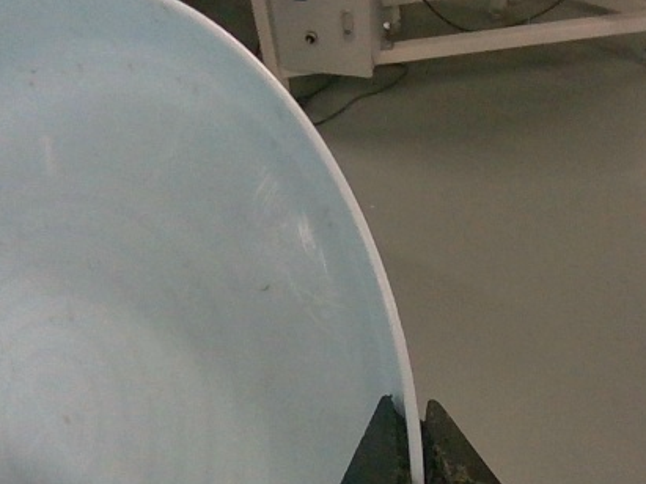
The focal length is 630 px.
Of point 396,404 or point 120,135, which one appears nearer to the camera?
point 396,404

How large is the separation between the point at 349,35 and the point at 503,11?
0.691m

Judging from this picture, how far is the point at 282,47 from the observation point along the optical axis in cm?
160.2

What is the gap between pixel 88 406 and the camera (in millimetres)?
133

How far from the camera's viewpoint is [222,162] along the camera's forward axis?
0.392 ft

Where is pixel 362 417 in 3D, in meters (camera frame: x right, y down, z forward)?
(0.007, 0.029, 0.102)

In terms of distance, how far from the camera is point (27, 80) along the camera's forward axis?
140 millimetres

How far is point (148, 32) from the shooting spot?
0.402 ft

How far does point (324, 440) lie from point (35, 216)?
0.281 feet

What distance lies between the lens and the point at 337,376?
0.105m

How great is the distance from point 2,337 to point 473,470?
0.376 feet

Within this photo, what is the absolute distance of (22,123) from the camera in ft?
0.470

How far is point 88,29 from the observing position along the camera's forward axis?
130 mm

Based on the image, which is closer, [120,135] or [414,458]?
[414,458]

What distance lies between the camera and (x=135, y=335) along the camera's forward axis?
0.427 ft

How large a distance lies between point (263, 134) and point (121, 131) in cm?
3.7

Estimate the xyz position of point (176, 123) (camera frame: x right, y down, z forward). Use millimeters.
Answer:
(-28, -23, 125)

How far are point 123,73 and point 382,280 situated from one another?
77mm

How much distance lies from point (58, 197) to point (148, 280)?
3.0cm

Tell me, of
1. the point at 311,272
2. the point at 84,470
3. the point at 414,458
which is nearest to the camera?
the point at 414,458

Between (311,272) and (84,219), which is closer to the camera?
(311,272)

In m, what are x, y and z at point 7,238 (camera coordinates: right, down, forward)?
(-0.072, -0.001, 0.146)

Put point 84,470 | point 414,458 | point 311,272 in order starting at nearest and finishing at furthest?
point 414,458
point 311,272
point 84,470
